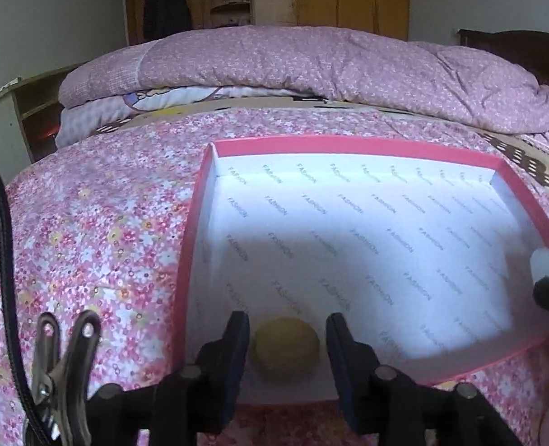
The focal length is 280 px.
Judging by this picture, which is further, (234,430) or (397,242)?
(397,242)

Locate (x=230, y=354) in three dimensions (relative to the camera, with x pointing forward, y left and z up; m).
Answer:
(0.082, 0.015, -0.042)

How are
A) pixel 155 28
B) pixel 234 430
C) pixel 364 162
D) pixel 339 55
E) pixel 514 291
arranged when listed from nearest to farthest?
pixel 234 430
pixel 514 291
pixel 364 162
pixel 339 55
pixel 155 28

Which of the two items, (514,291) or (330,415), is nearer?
(330,415)

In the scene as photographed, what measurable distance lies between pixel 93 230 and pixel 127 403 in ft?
0.532

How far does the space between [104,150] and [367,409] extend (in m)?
0.432

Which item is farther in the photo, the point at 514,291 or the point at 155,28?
the point at 155,28

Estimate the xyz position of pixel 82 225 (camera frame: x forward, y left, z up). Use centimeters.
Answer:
(18.7, 15.6, 0.2)

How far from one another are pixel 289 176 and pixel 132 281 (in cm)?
13.7

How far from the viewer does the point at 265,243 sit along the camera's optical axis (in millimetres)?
170

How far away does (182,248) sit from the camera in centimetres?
13.0

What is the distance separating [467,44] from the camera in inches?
55.76

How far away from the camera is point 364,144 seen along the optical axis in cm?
20.6

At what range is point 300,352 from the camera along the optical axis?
113mm

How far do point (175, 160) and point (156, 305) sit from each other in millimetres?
182

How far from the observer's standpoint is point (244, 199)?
19.8 cm

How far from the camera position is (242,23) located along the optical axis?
232.6 cm

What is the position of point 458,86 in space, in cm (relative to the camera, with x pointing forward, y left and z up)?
(53.2, -46.4, 36.7)

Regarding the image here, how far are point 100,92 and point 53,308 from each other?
67.4 centimetres

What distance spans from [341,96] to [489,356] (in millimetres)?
619

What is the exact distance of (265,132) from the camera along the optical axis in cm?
34.3

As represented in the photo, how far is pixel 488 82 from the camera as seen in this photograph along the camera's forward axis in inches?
19.80

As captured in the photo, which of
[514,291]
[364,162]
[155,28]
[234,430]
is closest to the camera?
[234,430]
